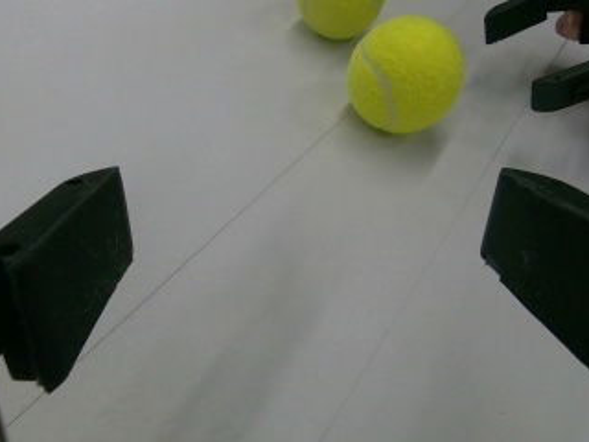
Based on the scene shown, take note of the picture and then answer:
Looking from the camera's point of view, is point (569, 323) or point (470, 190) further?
point (470, 190)

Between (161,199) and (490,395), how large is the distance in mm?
178

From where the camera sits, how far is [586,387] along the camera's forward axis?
18.6cm

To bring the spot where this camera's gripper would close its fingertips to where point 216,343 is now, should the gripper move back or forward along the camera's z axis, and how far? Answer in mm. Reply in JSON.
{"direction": "forward", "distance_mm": 58}

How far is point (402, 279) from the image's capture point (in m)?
0.201

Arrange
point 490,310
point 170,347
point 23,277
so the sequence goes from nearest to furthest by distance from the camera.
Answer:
point 23,277, point 170,347, point 490,310

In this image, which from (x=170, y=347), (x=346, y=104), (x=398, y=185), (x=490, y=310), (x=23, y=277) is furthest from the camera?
(x=346, y=104)

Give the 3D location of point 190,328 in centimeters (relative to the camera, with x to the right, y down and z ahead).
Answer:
(-4.4, 4.6, 16.8)

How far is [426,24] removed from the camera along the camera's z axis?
0.218 meters

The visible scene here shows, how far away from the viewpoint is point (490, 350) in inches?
7.38

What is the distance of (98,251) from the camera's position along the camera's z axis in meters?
0.081

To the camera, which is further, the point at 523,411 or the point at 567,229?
the point at 523,411

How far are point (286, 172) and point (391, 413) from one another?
0.431 feet

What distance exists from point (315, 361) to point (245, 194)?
93 millimetres

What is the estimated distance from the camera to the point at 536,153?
0.278 m

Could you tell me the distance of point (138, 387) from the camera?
0.496 feet

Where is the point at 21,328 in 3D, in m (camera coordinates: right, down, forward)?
(-0.044, 0.017, 0.062)

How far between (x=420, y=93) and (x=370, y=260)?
0.309ft

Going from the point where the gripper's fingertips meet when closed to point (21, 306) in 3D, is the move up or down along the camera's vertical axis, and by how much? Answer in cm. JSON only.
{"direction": "down", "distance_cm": 1.8}

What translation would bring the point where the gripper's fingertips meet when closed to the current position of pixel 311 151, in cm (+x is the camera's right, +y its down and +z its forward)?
(0.9, -3.7, 13.3)

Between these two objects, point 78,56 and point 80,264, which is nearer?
point 80,264

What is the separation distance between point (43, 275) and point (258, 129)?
0.192 metres

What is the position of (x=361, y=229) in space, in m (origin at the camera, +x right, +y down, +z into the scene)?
(0.036, 0.004, 0.215)

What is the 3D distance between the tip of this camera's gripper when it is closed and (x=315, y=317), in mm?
88

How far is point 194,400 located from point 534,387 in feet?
0.490

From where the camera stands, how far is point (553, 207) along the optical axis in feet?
0.254

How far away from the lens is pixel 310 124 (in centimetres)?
25.4
